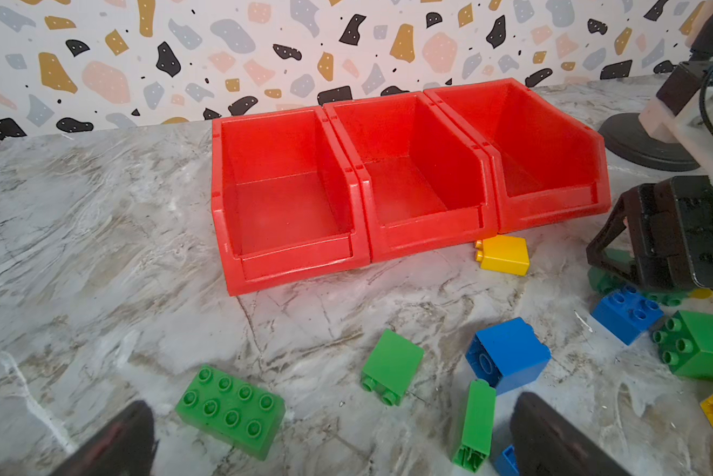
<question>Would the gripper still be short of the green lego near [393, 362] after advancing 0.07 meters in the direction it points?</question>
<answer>Yes</answer>
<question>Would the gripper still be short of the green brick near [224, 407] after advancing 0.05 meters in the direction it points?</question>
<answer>Yes</answer>
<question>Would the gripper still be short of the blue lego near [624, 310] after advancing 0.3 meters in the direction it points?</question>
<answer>No</answer>
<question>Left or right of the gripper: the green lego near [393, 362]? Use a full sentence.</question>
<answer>To reach the green lego near [393, 362], the hand has to go right.</answer>
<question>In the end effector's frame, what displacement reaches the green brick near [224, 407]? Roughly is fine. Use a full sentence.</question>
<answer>Move the gripper 7 centimeters left, 12 centimeters down and 10 centimeters forward.</answer>
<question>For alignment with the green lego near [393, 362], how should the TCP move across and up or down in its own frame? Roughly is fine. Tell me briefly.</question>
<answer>Move the gripper 5 centimeters right and 12 centimeters down.</answer>
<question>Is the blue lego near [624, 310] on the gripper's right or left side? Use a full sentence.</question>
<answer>Horizontally, the blue lego near [624, 310] is offset from the gripper to the right.</answer>
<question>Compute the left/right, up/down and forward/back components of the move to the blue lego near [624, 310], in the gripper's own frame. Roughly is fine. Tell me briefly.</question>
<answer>Move 23 centimeters right, 10 centimeters down and 16 centimeters forward.</answer>
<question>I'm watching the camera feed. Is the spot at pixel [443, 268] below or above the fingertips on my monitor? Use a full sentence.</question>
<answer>In the picture, the spot at pixel [443, 268] is above the fingertips.</answer>
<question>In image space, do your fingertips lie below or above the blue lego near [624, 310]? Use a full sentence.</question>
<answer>The fingertips appear below the blue lego near [624, 310] in the camera image.</answer>
